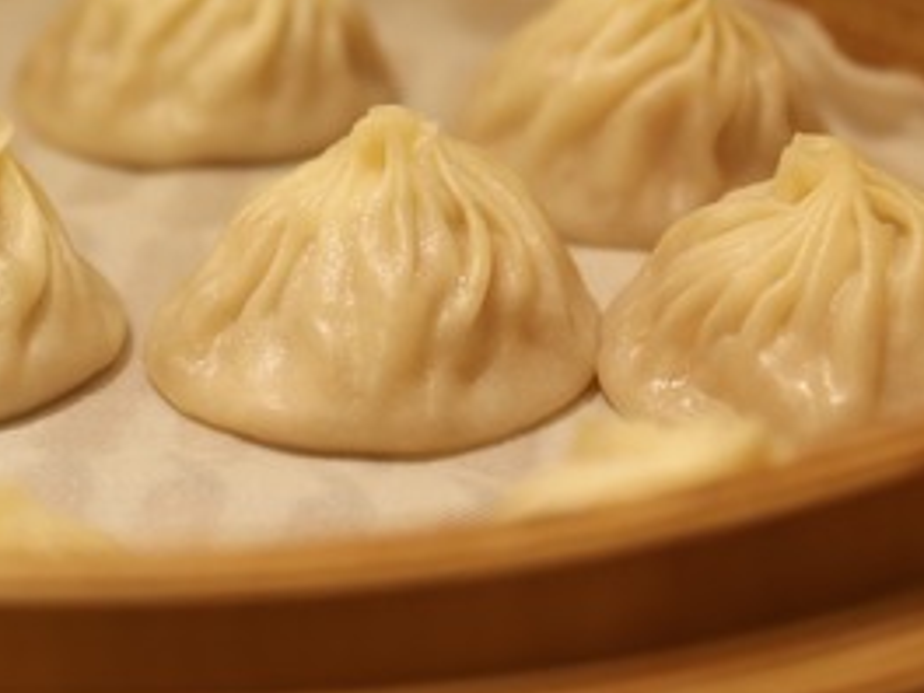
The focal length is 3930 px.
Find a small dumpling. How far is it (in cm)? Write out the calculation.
Position in the image: (379, 302)
Opposite edges: (148, 341), (579, 274)
Apparent size = √((579 − 148)² + (341 − 274)²) = 436 px
Real size ≈ 5.1 cm
Distance = focal length × real size ÷ apparent size = 3930 × 5.1 ÷ 436 = 46.0 cm
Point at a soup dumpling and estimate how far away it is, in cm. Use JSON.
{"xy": [817, 302], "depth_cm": 44.7}
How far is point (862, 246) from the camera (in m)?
0.448
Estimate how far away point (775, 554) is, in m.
0.348
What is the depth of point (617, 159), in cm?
49.7
